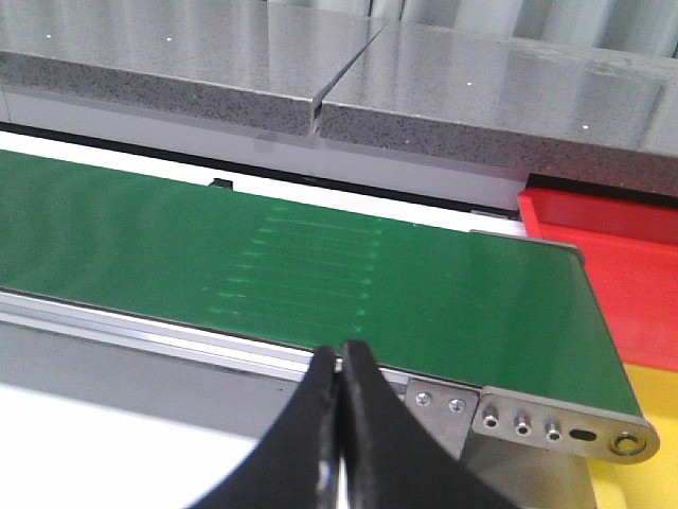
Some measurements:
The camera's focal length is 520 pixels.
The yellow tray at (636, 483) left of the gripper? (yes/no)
No.

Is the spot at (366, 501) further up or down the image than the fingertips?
Down.

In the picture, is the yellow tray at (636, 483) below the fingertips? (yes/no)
Yes.

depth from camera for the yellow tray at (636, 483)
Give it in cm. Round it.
29 centimeters.

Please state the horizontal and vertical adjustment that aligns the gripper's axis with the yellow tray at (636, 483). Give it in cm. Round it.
Right: 16 centimeters; down: 16 centimeters.

